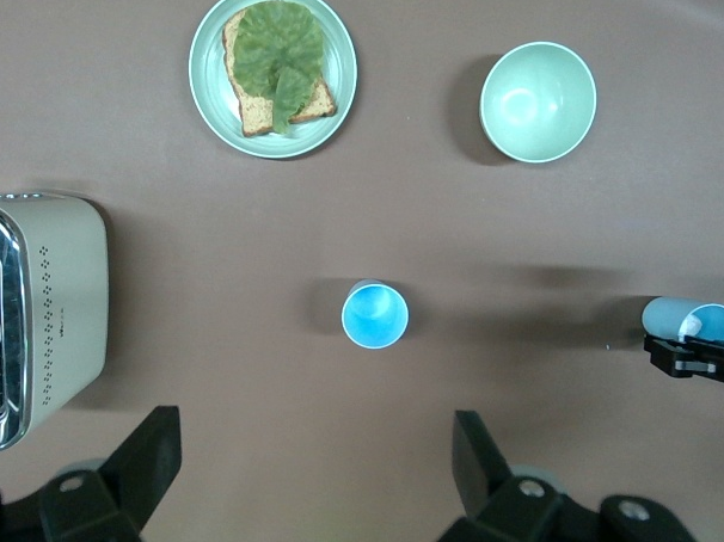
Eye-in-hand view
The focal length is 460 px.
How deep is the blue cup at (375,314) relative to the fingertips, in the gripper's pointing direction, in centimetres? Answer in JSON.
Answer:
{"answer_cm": 44.0}
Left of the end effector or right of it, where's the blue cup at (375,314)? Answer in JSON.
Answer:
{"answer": "right"}
